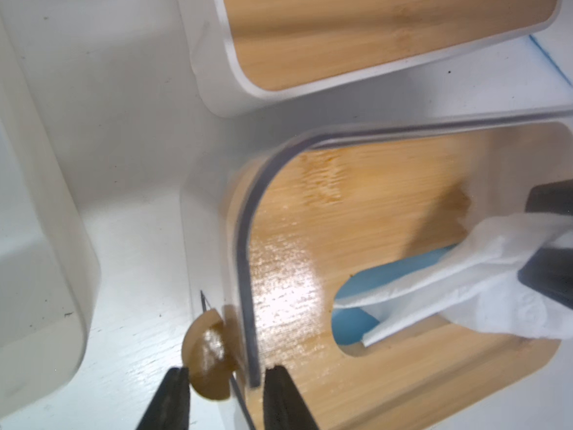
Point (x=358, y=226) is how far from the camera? 117 millimetres
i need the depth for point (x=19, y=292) 137 millimetres
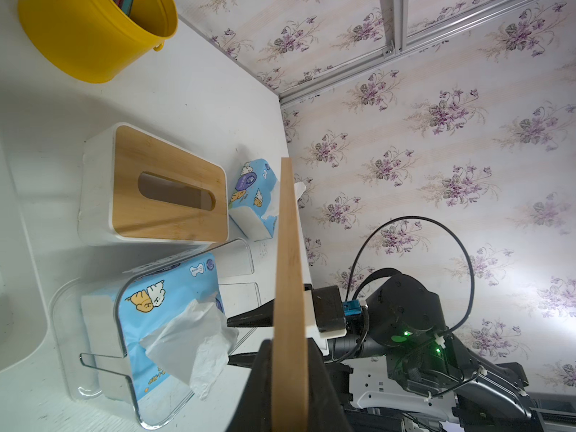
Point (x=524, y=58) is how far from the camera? 641 millimetres
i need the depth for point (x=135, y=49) 257 millimetres
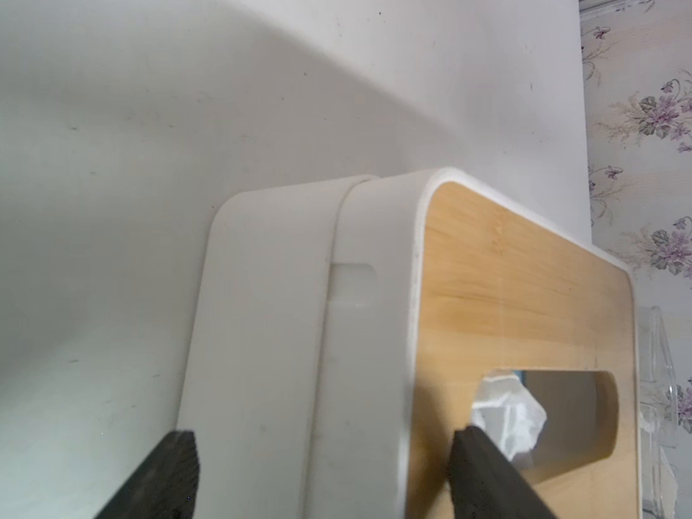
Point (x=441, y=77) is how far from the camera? 291 millimetres
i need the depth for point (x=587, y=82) 778 millimetres
